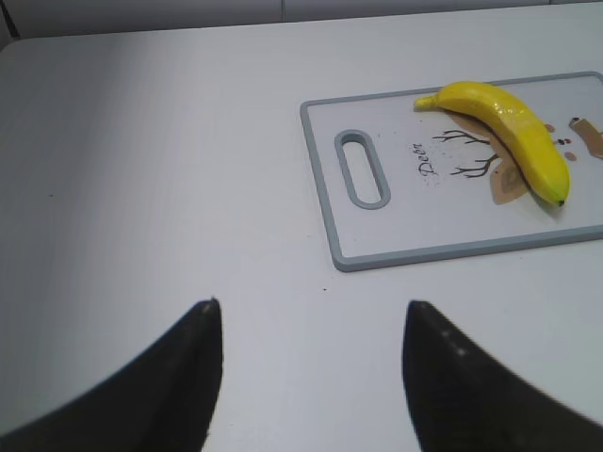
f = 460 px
Q: What forward advance puts the fingertips level with the banana at x=513, y=122, in mm?
A: 360 mm.
Q: Tell me the along-axis distance from the gripper's tips to the board at x=453, y=198. Measure in mm.
A: 312 mm.
Q: Which way, and how far, should the hand shift sideways to be centered on the board at x=453, y=198, in mm?
A: Right by 137 mm.
